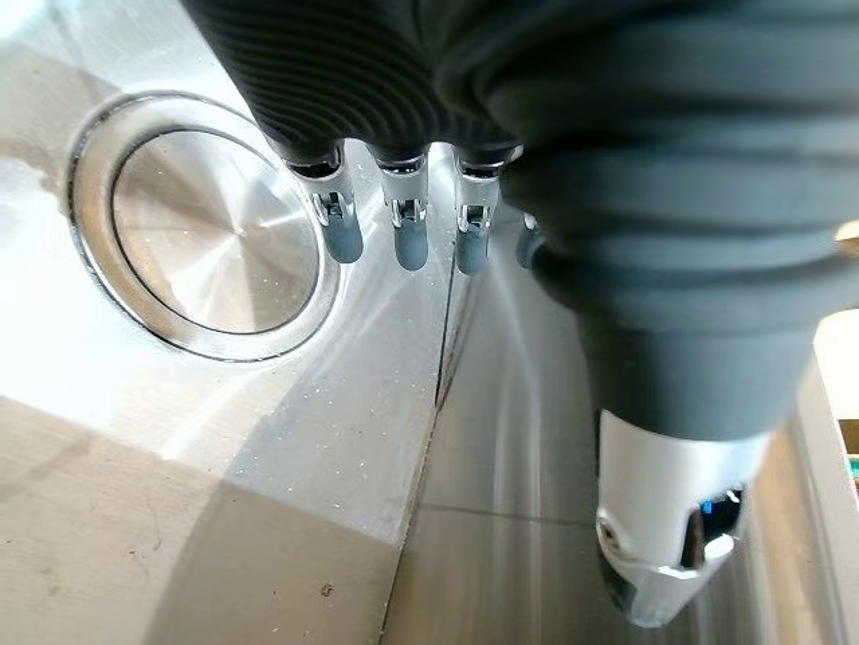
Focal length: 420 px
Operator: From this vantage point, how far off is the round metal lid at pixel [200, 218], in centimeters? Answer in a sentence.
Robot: That's 22.5cm.
